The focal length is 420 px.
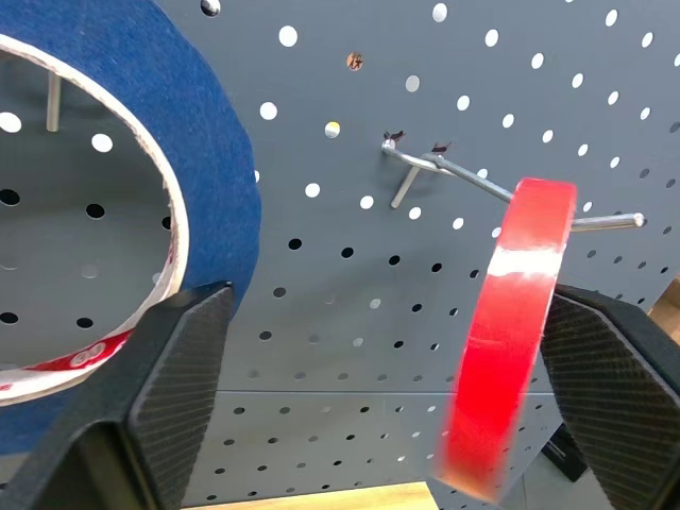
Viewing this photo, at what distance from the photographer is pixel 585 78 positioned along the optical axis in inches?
6.66

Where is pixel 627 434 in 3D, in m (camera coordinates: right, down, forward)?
(0.048, 0.030, 0.068)

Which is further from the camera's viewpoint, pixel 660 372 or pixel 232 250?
pixel 232 250

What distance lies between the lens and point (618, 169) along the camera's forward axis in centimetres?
20.3

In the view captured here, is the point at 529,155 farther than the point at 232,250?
Yes

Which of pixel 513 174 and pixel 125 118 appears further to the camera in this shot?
pixel 513 174

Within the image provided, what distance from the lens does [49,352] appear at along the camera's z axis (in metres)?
0.148

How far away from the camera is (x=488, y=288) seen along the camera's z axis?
0.088 m

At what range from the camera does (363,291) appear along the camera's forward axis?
0.619 ft

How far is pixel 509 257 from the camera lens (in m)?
0.088

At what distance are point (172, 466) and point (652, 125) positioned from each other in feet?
0.784

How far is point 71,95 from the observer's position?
0.372ft

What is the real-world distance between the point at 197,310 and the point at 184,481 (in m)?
0.030

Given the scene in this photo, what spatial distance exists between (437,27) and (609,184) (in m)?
0.130

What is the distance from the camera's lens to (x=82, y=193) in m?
0.127

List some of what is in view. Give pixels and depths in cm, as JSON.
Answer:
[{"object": "blue roll", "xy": [138, 211], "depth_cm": 13.5}]

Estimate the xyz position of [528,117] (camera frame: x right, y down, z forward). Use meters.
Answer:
(0.079, -0.057, 0.170)

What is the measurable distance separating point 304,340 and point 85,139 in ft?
0.390
